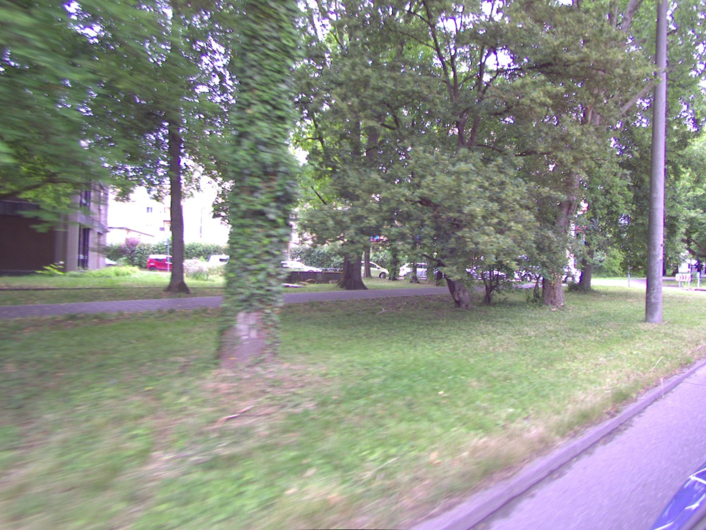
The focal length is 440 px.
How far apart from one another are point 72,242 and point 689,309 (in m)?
25.4

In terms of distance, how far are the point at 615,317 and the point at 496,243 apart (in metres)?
6.13

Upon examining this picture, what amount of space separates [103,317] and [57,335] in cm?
165

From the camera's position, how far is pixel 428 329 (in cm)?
925

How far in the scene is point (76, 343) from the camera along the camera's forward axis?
706 cm

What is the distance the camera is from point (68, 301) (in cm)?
1244

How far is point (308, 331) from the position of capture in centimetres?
864

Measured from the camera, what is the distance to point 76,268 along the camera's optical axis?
837 inches

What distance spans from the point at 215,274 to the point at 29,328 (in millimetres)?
20757

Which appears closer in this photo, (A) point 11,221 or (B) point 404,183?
(B) point 404,183

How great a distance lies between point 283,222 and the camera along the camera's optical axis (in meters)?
4.96

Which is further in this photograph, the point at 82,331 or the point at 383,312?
the point at 383,312

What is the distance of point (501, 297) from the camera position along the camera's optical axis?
18150mm

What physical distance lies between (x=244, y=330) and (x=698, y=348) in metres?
7.84

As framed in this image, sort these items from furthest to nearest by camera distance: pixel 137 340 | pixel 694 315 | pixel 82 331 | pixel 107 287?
pixel 107 287, pixel 694 315, pixel 82 331, pixel 137 340

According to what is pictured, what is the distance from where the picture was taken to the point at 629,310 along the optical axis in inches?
511

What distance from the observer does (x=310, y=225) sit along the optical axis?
30.5ft

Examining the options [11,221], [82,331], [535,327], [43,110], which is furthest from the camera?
[11,221]

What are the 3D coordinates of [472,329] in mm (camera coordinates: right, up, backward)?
(2513, -1304, -9193)

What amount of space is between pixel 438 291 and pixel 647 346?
11.3 meters

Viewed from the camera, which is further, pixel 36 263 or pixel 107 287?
pixel 36 263

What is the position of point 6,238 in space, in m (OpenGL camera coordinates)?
(-16.17, 1.18, -20.43)

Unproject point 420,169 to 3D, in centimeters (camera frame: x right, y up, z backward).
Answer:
(134, 182, -864)
